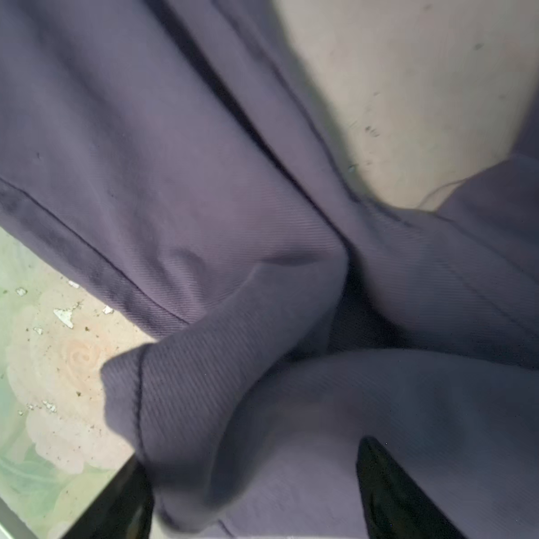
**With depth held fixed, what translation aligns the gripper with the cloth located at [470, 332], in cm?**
10.4 to the right, 0.2 up

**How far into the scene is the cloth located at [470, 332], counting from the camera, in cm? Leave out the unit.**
14.3

